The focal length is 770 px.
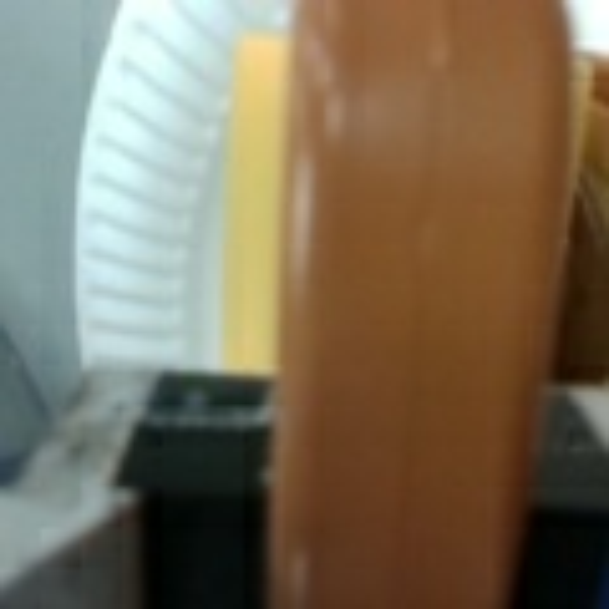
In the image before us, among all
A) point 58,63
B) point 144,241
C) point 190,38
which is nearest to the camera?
point 190,38

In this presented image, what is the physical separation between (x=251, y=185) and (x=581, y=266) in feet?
0.16

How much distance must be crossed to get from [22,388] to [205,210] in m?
0.12

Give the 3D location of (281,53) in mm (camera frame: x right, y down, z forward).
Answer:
(-7, -42, 117)

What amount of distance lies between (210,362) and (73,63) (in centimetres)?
8.9

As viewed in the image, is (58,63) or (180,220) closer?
(180,220)

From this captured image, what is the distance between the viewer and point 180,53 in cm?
15.6

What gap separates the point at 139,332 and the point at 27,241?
7.2 centimetres

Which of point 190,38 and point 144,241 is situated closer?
point 190,38

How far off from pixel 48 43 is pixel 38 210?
4.7 centimetres

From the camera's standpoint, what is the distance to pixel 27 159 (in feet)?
0.74

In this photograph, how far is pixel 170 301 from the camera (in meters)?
0.18

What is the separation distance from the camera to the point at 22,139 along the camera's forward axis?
0.739ft

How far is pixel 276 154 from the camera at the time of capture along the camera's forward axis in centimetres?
11.4

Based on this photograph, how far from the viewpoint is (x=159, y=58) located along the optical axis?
0.518ft

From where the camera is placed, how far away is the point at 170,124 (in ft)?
0.54

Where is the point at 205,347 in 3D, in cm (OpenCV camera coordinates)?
(-2.9, 0.5, 18.3)

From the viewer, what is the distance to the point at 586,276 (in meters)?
0.11

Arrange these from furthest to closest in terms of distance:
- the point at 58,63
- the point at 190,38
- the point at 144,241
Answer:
the point at 58,63 → the point at 144,241 → the point at 190,38

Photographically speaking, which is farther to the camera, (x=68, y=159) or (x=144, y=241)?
(x=68, y=159)

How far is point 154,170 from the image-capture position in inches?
6.68

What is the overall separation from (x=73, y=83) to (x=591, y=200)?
153 mm

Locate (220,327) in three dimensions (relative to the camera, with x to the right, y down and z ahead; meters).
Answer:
(-0.026, 0.000, 0.181)
